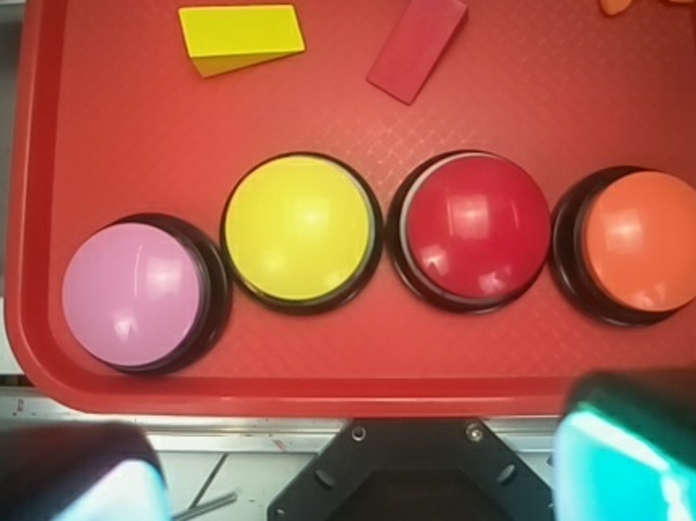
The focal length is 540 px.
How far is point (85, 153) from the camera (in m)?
0.30
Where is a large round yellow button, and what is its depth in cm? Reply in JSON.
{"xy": [299, 228], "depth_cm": 25.8}
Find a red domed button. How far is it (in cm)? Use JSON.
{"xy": [476, 228], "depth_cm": 26.0}
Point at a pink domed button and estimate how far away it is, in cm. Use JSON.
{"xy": [135, 294], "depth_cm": 25.4}
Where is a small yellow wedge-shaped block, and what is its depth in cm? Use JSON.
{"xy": [244, 34], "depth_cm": 28.8}
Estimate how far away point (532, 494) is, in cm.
26.6
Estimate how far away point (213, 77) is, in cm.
30.2
